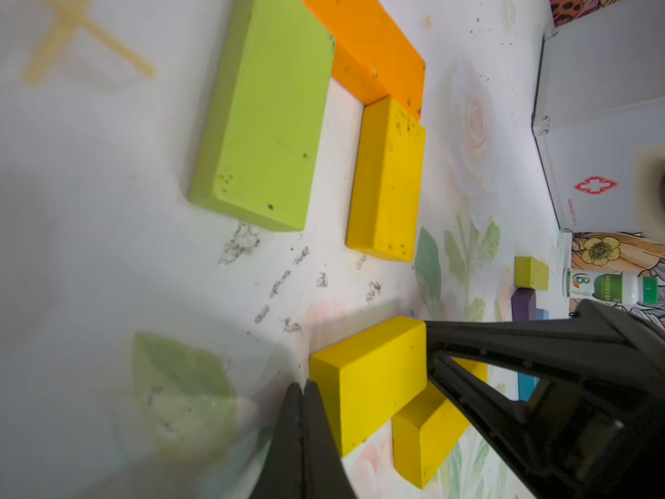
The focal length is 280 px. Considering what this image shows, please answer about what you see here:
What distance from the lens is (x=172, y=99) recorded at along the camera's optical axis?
0.067m

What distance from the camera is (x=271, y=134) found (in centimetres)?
7.3

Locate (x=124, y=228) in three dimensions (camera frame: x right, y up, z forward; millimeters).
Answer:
(-48, 4, 60)

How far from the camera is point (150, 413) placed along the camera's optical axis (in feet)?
0.214

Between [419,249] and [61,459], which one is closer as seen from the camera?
[61,459]

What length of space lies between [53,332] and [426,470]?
0.515ft

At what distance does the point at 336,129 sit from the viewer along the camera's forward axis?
0.111 m

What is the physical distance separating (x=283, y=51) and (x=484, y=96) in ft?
0.717

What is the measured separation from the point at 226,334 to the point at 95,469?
3.7 centimetres

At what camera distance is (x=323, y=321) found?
10.7 centimetres

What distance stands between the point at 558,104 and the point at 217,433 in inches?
17.60

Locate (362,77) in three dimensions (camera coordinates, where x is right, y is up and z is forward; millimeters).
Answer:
(11, 61, 106)

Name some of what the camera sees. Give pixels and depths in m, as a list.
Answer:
- purple block [525, 298]: 0.297 m
- bright yellow block [369, 375]: 0.107 m

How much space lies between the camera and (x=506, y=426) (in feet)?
0.456

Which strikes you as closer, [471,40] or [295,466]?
[295,466]

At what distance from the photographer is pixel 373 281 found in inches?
5.12

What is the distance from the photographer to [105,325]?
0.058 m

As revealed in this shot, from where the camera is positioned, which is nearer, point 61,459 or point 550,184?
point 61,459
